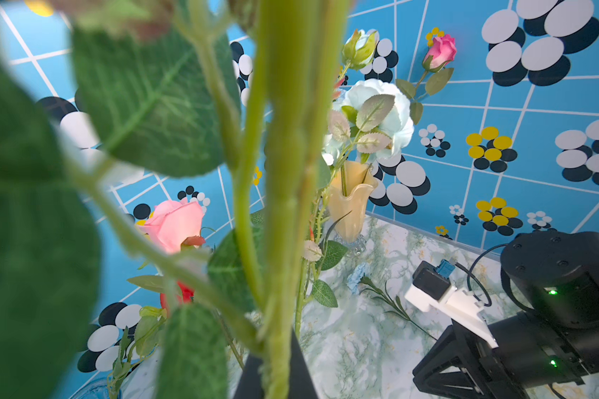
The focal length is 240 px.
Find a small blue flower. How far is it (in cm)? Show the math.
Pixel: (362, 269)
Opposite edges: (350, 290), (362, 263)
Apparent size = √((362 − 350)² + (290 − 263)²) = 30 px
True size ≈ 7.0 cm
Depth = focal length × true size / apparent size = 240 × 7.0 / 30 = 56.0 cm
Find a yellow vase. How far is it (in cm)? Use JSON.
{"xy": [364, 183], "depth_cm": 54.7}
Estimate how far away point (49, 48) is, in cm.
34.3
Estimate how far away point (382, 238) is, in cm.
69.3
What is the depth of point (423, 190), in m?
0.673
